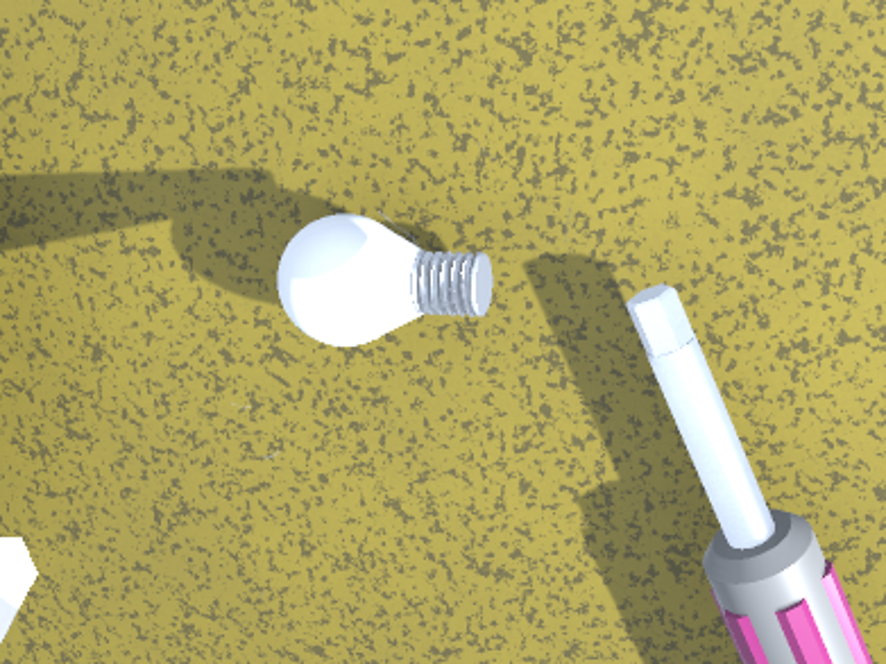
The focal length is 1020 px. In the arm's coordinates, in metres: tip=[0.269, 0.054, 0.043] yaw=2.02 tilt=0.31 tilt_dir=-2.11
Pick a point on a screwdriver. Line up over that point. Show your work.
Screwdriver: pixel (757, 542)
Where the gripper would land: (691, 248)
Gap right in the picture ≈ 0.016 m
Gap up in the picture ≈ -0.050 m
Picture right, in the arm's axes = (cos(yaw), sin(yaw)) = (cos(2.02), sin(2.02)) = (-0.434, 0.901)
Picture up, in the arm's axes = (-sin(yaw), cos(yaw)) = (-0.901, -0.434)
Move = gap right · picture right + gap up · picture up = 0.016 · (-0.434, 0.901) + (-0.050) · (-0.901, -0.434) = (0.038, 0.036) m
New position = tip + move = (0.269, 0.054) + (0.038, 0.036) = (0.307, 0.090) m
Distance to move = √(0.038² + 0.036²) = 0.052 m
Lined up already (within 0.02 m)? 0.052 ≥ 0.02, so no
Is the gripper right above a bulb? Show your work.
Bulb: pixel (372, 282)
Where the gripper would land: (691, 248)
Gap right in the picture ≈ -0.054 m
Gap up in the picture ≈ -0.003 m
Picture right, in the arm's axes = (cos(yaw), sin(yaw)) = (cos(2.02), sin(2.02)) = (-0.434, 0.901)
Picture up, in the arm's axes = (-sin(yaw), cos(yaw)) = (-0.901, -0.434)
Move = gap right · picture right + gap up · picture up = -0.054 · (-0.434, 0.901) + (-0.003) · (-0.901, -0.434) = (0.026, -0.047) m
New position = tip + move = (0.269, 0.054) + (0.026, -0.047) = (0.295, 0.007) m
Distance to move = √(0.026² + (-0.047)²) = 0.054 m
Lined up (within 0.02 m)? 0.054 ≥ 0.02, so no
